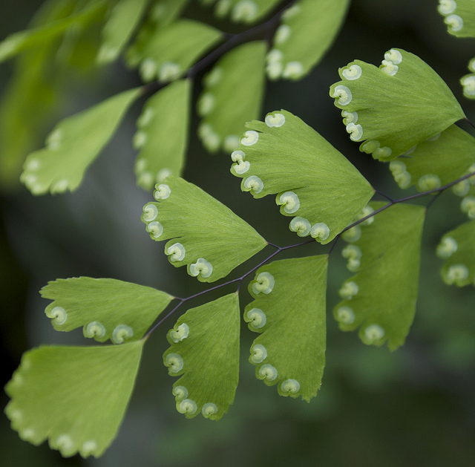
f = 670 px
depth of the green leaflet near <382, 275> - 2.6 in
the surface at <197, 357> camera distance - 2.4 in
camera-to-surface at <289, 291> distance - 2.4 in
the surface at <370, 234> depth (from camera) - 2.6 in
